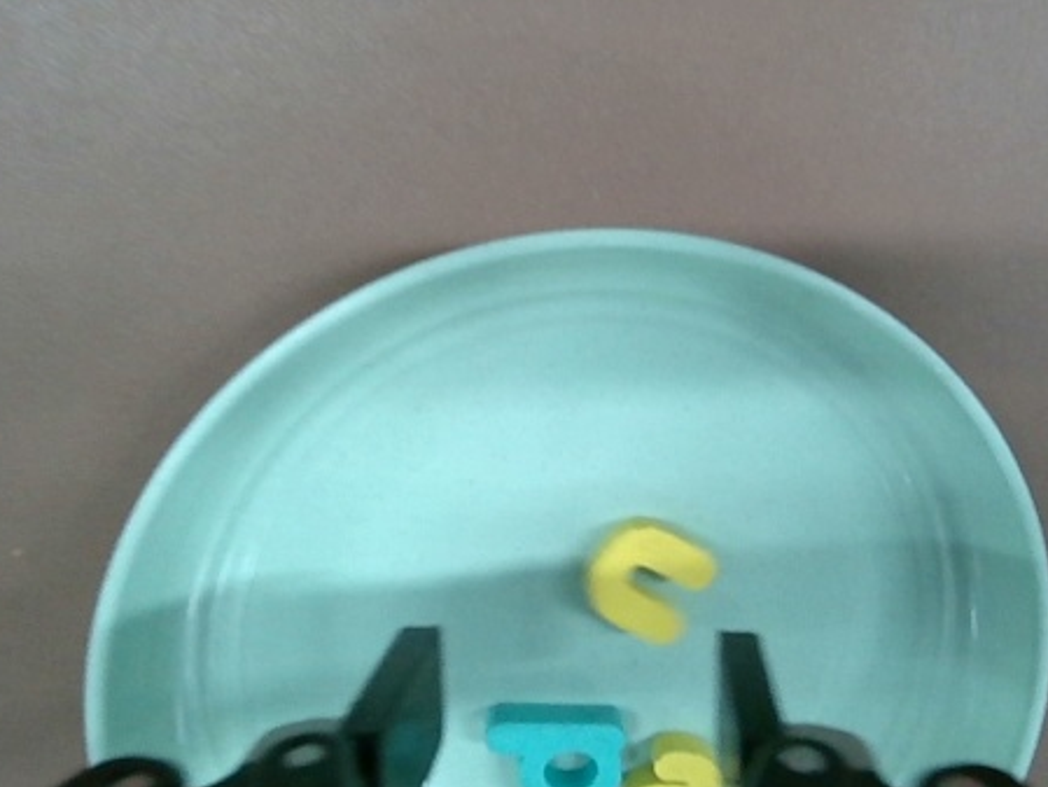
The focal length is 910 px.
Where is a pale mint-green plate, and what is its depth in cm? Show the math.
Position in the image: (421, 463)
Opposite edges: (110, 569), (1046, 569)
Apparent size = 1046 - 110 = 936 px
Actual size: about 18.6 cm
Distance from the camera = focal length * actual size / apparent size = 910 * 18.6 / 936 = 18.1 cm
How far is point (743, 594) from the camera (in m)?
0.209
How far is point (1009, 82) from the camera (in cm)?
19.9
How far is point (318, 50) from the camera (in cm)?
17.6
